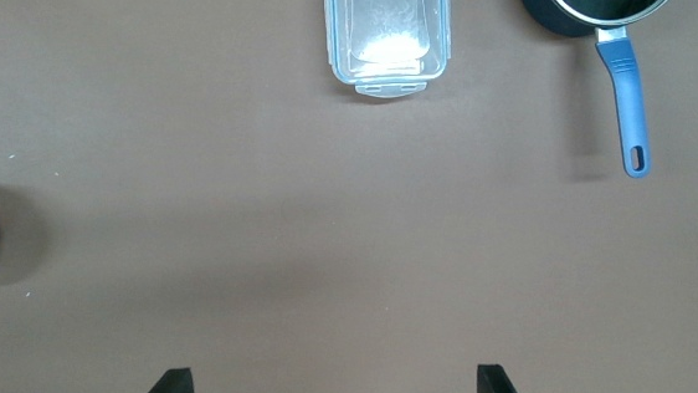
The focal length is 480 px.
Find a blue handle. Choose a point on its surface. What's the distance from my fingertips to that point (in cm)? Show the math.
Where the fingertips would meet: at (336, 374), depth ≈ 16.4 cm
Blue handle: at (617, 54), depth ≈ 56.1 cm
Forward = object depth - fingertip depth = 56.1 - 16.4 = 39.7 cm
Right of the fingertips ≈ 30.4 cm
Down from the fingertips ≈ -23.1 cm
Straight-line distance = sqrt(forward^2 + right^2 + down^2) = sqrt(39.7^2 + 30.4^2 + (-23.1)^2) = 55.1 cm
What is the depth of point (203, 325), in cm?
65.6
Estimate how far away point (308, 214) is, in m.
0.640
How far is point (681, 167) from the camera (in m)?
0.649
